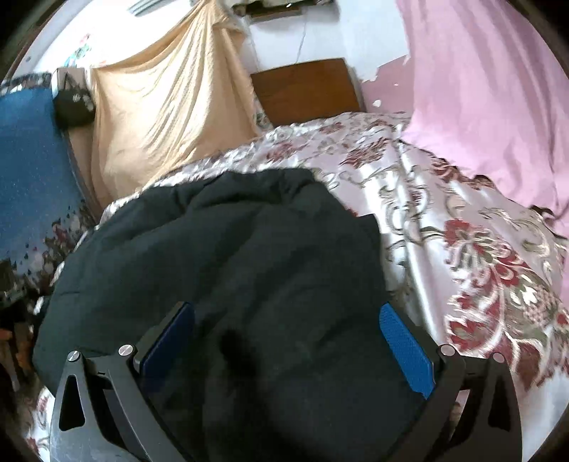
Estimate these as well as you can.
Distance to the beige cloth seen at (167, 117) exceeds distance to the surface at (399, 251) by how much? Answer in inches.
32.9 inches
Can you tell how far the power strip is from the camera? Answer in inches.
I don't see the power strip anywhere in the frame.
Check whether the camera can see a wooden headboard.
Yes
